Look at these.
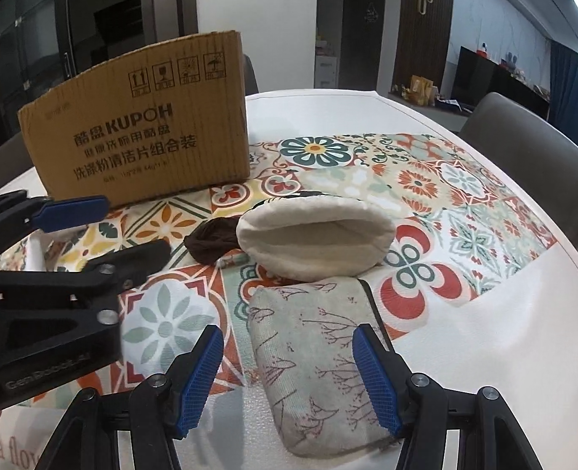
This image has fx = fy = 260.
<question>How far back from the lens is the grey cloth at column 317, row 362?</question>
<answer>It's roughly 11.5 centimetres from the lens.</answer>
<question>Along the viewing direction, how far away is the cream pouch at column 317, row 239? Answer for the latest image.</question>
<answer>That's 17.2 centimetres.</answer>
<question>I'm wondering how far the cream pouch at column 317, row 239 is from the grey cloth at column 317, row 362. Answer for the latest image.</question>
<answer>8.2 centimetres</answer>
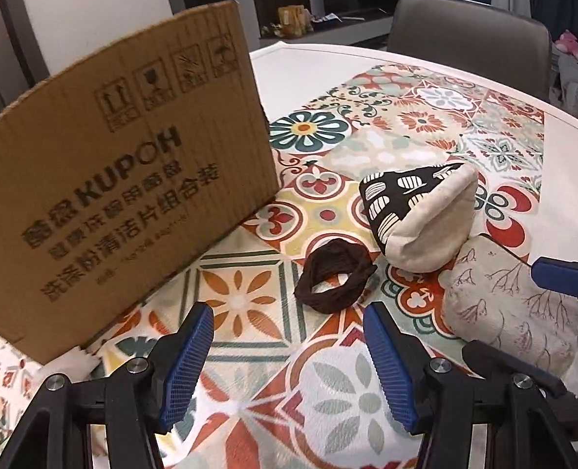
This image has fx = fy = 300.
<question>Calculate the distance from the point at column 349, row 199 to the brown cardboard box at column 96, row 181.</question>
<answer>Straight line: 17.7 centimetres.</answer>
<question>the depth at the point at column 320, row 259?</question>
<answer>Roughly 18.4 centimetres from the viewpoint.</answer>
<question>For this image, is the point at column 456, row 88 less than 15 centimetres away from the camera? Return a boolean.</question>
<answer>false</answer>
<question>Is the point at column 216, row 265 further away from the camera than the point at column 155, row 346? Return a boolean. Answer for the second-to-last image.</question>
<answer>true</answer>
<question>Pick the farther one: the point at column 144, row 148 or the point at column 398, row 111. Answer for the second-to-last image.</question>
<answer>the point at column 398, row 111</answer>
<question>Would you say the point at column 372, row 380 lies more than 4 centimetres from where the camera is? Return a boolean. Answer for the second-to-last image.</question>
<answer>true</answer>
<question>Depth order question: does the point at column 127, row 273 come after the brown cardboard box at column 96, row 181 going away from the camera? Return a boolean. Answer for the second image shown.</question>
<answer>true</answer>
